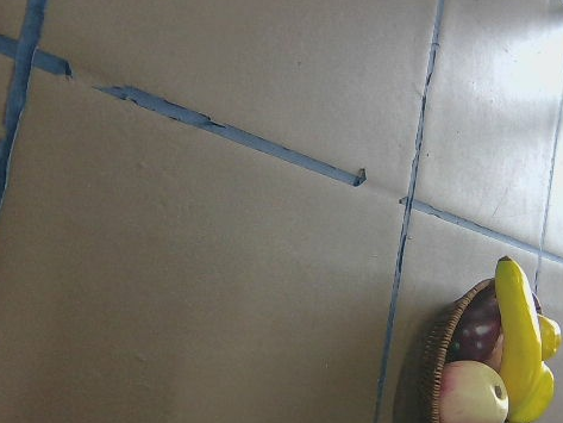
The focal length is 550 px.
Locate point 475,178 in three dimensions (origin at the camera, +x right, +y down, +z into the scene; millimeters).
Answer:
(244, -42, 686)

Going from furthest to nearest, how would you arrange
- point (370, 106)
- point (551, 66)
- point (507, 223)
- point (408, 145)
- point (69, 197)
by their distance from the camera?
point (551, 66), point (507, 223), point (408, 145), point (370, 106), point (69, 197)

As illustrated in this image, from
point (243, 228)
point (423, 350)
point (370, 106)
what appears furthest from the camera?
point (423, 350)

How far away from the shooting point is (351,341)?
522 millimetres

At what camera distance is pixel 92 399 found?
342 millimetres

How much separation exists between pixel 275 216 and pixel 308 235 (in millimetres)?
44

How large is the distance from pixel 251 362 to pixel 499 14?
1.811 ft

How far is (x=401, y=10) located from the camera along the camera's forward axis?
21.76 inches

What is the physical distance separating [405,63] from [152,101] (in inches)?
11.75

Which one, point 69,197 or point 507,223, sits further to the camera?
point 507,223

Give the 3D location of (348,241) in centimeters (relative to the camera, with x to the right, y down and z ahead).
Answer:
(6.2, 2.8, 51.2)

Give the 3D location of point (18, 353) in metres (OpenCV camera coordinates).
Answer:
(-0.145, 0.078, 0.310)

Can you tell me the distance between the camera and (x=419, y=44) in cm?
57.9

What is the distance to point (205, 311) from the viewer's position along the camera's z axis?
399mm

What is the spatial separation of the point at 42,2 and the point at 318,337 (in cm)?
33.0

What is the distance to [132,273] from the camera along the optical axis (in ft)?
1.173

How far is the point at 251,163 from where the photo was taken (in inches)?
16.67

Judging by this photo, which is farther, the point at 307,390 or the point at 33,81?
the point at 307,390

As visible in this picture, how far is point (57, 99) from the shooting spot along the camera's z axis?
1.049 ft

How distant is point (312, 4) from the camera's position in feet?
1.513

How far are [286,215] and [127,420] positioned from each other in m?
0.191

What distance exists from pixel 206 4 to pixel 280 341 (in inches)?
10.35
